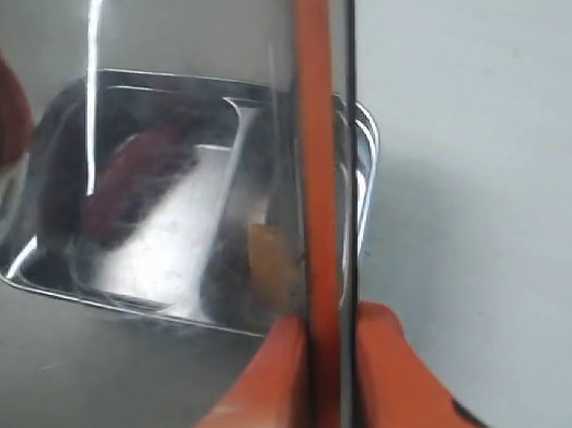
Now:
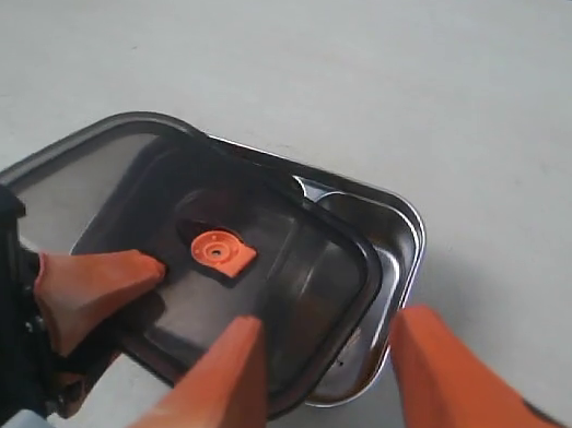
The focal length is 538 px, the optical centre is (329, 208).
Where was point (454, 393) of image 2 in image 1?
on the gripper
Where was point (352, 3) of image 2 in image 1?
out of view
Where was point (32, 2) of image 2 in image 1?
out of view
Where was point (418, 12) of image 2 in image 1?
out of view
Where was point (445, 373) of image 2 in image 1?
on the gripper
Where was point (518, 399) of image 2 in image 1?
on the gripper
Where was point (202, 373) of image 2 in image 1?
on the gripper
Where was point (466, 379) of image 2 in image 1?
on the gripper
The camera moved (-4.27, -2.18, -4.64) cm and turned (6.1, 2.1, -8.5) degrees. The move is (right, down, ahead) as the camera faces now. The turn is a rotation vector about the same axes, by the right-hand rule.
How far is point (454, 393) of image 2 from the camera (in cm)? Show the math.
Same point in image 1: it moves with the camera, so can't triangulate
Depth by eye ≈ 8.2 cm
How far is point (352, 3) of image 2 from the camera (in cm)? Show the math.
Same point in image 1: out of view, so can't triangulate
Depth by eye ≈ 59.2 cm
